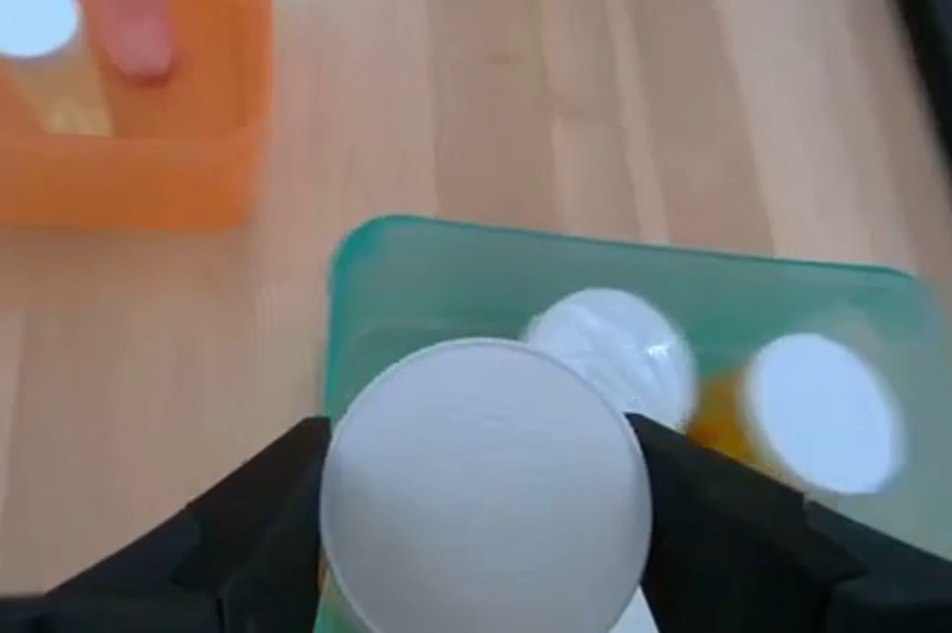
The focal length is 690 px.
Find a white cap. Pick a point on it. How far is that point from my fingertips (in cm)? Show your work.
Where the fingertips would meet: at (480, 456), depth: about 10.9 cm
White cap: at (488, 486), depth: about 9.0 cm
Forward = object depth - fingertip depth = 9.0 - 10.9 = -1.9 cm
Right of the fingertips: about -0.1 cm
Down from the fingertips: about 0.1 cm
Straight-line distance = sqrt(forward^2 + right^2 + down^2) = sqrt((-1.9)^2 + (-0.1)^2 + 0.1^2) = 1.9 cm
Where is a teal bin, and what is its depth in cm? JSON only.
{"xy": [438, 281], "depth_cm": 21.8}
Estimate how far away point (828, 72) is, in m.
0.318
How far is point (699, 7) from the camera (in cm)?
31.2
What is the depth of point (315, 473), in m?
0.090
